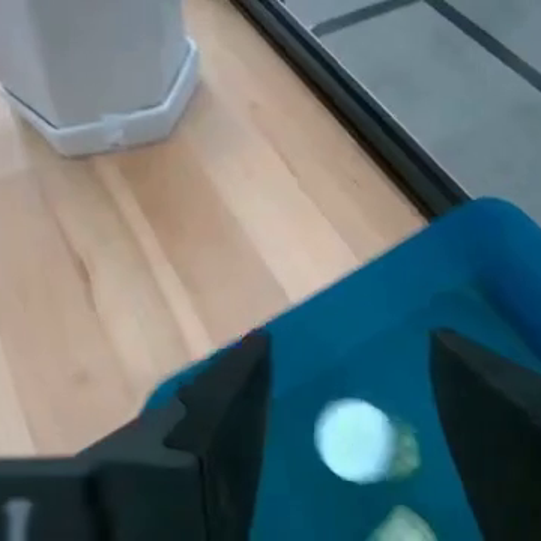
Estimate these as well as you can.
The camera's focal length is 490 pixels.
Compute the distance along the gripper's forward axis from the finger tips to the small pale bottle @ (359, 441). Answer in centimeters. No need to be exact. Write numbers in words.
=> Nine centimetres.
End effector frame, image vertical: up or down toward the small pale bottle @ (359, 441)?
=> Down.
